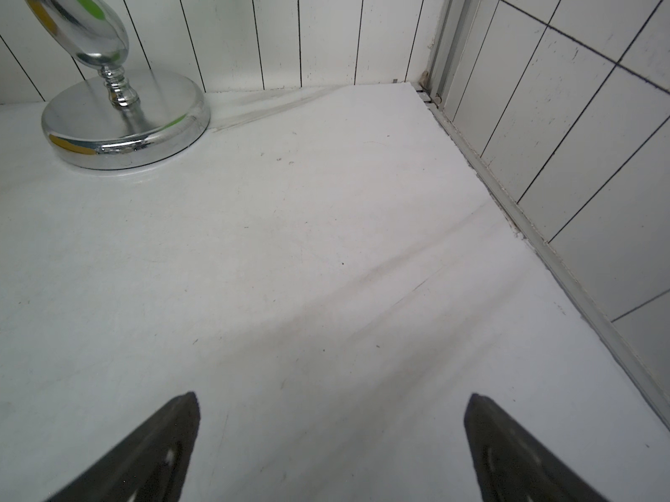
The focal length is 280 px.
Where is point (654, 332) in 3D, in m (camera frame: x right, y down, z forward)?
(0.226, 0.054, 0.201)

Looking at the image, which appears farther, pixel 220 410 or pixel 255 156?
pixel 255 156

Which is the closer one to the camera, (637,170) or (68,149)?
(637,170)

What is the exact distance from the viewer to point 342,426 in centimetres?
14.9

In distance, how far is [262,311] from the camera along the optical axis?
0.19 meters

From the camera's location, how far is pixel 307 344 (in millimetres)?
175

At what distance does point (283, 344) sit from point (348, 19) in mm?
371

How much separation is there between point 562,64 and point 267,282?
0.34 meters

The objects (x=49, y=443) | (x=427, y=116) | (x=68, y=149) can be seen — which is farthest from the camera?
(x=427, y=116)

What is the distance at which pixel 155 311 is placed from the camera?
0.18 meters

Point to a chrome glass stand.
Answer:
(125, 121)

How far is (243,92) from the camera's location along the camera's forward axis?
0.37 m

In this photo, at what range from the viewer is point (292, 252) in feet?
0.71

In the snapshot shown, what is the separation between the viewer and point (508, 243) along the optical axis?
0.781ft

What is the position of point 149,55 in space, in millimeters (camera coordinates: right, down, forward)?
(-224, -220, 337)

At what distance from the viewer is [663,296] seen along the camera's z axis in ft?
0.70

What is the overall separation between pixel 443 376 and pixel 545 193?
0.23 meters

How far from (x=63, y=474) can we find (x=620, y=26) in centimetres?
46.2
